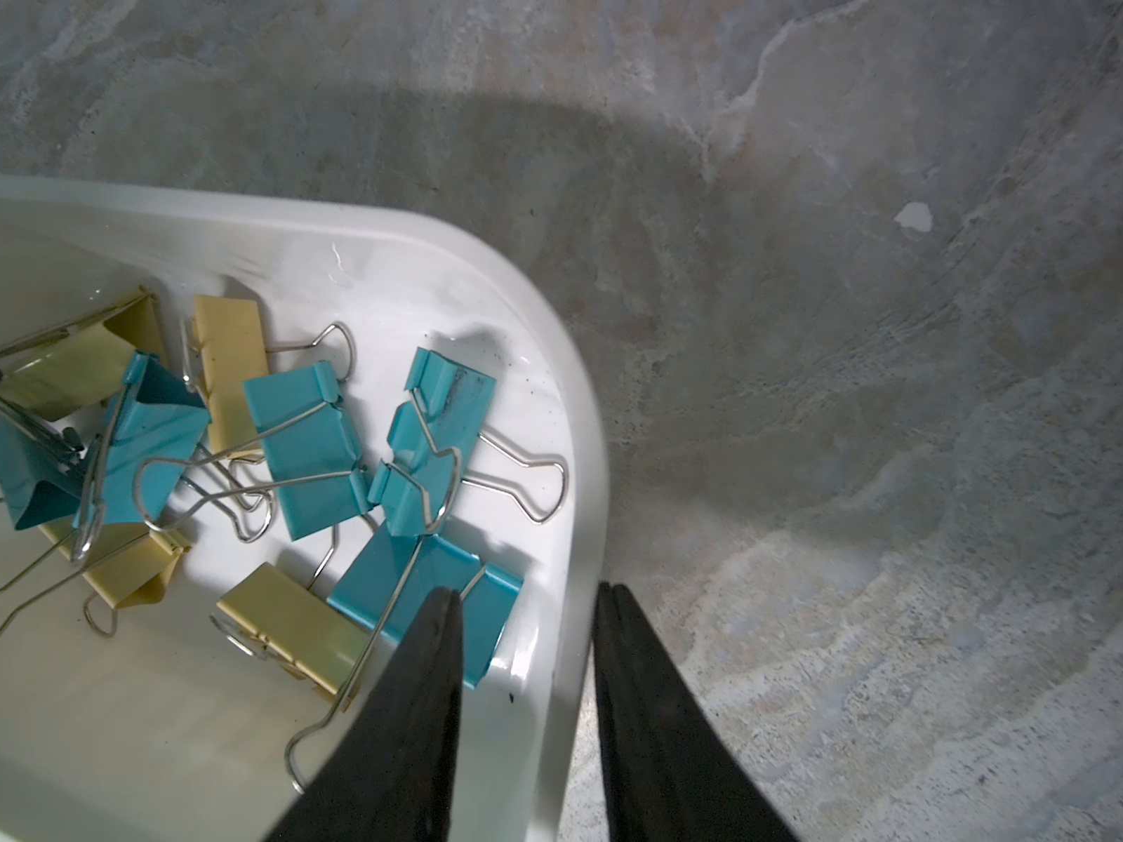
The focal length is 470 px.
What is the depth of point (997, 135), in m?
0.13
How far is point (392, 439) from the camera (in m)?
0.16
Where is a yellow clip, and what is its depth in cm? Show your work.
Pixel: (69, 370)
Edge pixels: (67, 334), (108, 397)
Size in pixels = √((108 − 67)² + (397 − 334)²) = 75 px
Real size ≈ 2.9 cm
Depth = focal length × real size ÷ size in pixels = 470 × 2.9 ÷ 75 = 18.2 cm
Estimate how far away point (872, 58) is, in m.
0.14
